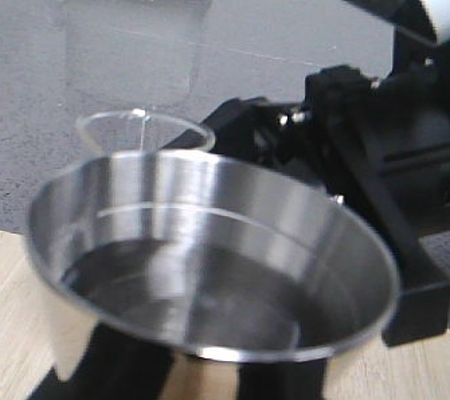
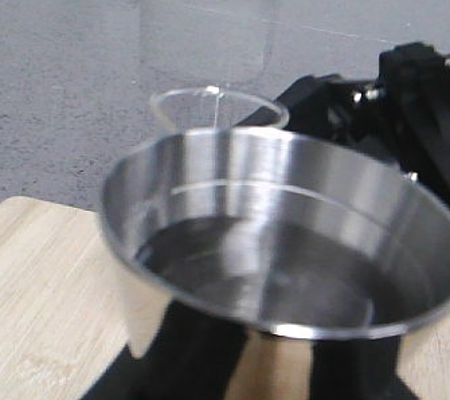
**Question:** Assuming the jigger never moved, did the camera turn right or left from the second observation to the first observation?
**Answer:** Right.

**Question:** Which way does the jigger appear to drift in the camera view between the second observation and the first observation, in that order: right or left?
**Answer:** Left.

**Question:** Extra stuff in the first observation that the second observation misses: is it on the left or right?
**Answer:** Right.

